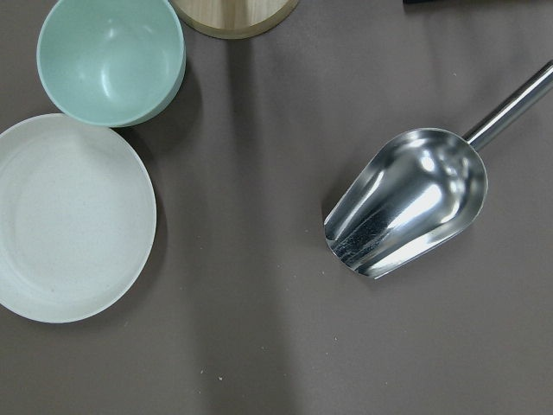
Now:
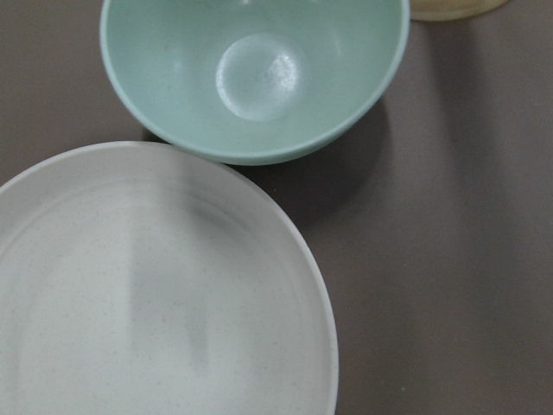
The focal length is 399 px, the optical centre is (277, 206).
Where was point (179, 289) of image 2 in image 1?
[92, 189]
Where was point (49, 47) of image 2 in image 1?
[16, 53]
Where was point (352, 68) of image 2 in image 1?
[172, 73]
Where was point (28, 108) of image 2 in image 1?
[7, 90]
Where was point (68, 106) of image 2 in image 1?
[29, 89]
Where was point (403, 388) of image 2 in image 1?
[199, 236]
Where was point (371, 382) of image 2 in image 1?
[184, 233]
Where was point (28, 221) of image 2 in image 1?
[12, 154]
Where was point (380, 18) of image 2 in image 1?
[177, 50]
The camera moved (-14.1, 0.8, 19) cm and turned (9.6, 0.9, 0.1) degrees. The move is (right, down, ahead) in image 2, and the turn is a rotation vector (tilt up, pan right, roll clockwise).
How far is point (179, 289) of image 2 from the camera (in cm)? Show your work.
Match in image 1: (92, 189)
Lens distortion: small
Without the rotation = (92, 189) rotated by (-9.6, -0.9, -0.1) degrees = (83, 257)
Parallax in x = 83 - 179 = -96 px
Pixels from centre = 83 - 277 = -194 px
Depth = (focal length * move right - pixels from centre * move ahead) / parallax = (399 * (-14.1) - (-194) * 19) / (-96) = (-5625.9 - (-3686)) / (-96) = -1939.9 / (-96) = 20.2 cm
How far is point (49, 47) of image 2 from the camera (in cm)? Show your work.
Match in image 1: (16, 53)
Lens distortion: small
Without the rotation = (16, 53) rotated by (-9.6, -0.9, -0.1) degrees = (20, 125)
Parallax in y = 125 - 47 = 78 px
Pixels from centre = 125 - 206 = -81 px
Depth = (focal length * move down - pixels from centre * move ahead) / parallax = (399 * 0.8 - (-81) * 19) / 78 = (319.2 - (-1539)) / 78 = 1858.2 / 78 = 23.8 cm
